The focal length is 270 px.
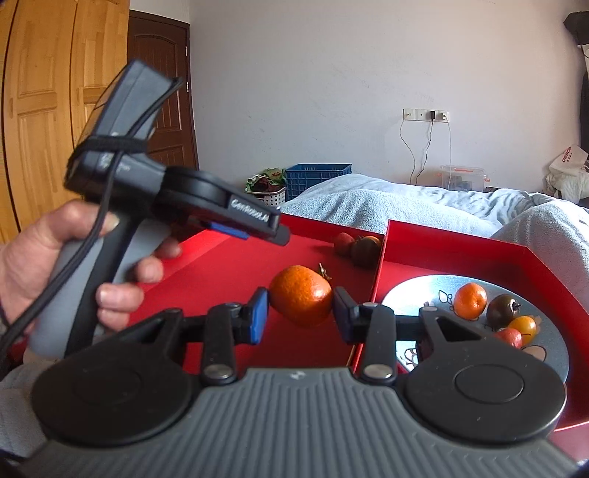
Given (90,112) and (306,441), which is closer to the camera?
(306,441)

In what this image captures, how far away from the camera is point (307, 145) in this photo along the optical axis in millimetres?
2127

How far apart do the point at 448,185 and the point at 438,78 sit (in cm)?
80.5

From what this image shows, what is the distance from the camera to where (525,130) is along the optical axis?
4.701 feet

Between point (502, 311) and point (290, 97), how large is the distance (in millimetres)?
2168

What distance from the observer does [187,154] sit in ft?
7.873

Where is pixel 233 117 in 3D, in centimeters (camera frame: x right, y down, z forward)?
(-58.7, -98.9, 226.4)

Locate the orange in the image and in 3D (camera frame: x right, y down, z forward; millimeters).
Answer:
(301, 296), at (1, 33, 128)

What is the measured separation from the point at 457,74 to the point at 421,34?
40.8 centimetres

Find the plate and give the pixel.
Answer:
(552, 331)

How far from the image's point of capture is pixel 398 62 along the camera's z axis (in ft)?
5.440

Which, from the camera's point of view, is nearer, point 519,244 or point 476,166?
point 519,244

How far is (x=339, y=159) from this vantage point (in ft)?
6.802

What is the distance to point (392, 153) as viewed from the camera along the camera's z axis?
190.8cm

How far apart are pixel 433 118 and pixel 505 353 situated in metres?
2.063

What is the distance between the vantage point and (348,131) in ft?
6.491

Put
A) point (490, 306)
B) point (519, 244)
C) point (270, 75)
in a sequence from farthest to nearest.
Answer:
1. point (270, 75)
2. point (519, 244)
3. point (490, 306)

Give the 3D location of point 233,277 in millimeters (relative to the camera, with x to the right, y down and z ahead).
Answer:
(-83, 62, 334)

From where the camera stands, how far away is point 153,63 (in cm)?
181.7
